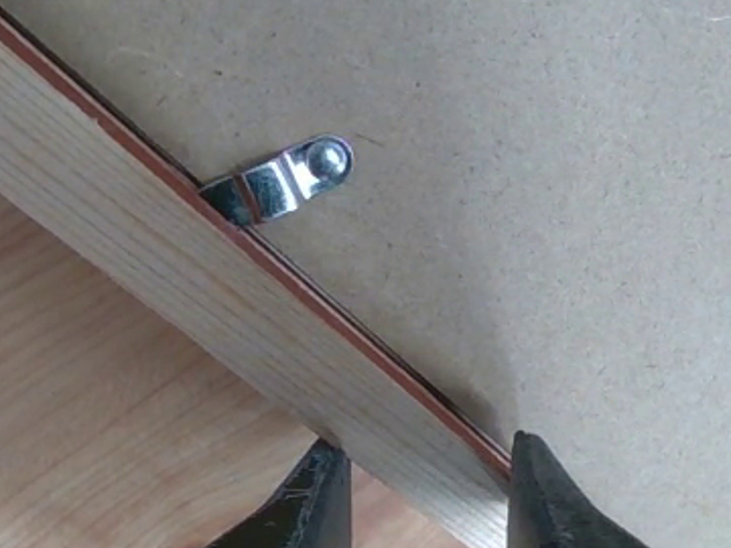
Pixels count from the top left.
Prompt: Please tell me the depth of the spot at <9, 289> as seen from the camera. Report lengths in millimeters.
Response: around 133 mm

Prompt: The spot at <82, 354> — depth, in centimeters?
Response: around 14.0 cm

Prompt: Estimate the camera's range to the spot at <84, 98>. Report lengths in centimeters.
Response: around 11.7 cm

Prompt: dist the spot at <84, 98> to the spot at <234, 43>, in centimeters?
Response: around 2.1 cm

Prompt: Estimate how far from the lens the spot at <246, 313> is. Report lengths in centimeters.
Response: around 13.1 cm

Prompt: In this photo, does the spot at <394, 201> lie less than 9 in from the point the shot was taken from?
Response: yes

